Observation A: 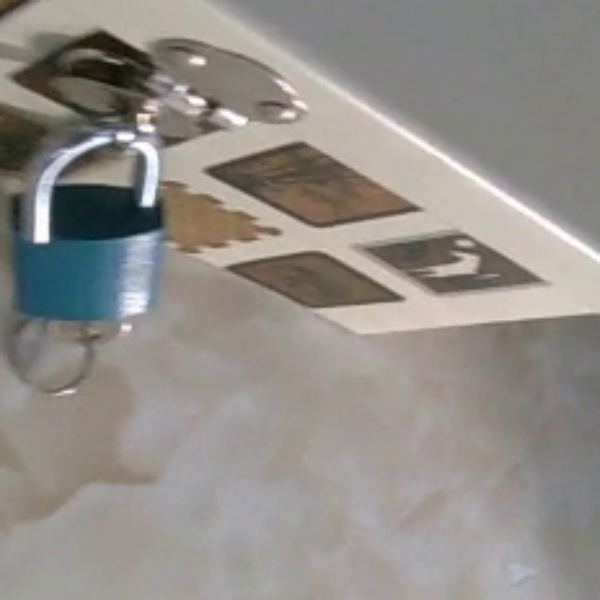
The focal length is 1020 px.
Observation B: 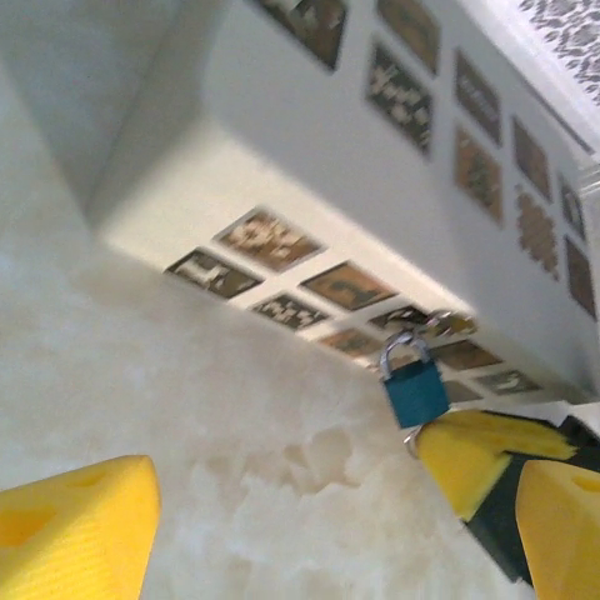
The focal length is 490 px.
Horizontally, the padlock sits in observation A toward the left.
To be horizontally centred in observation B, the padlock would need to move left.
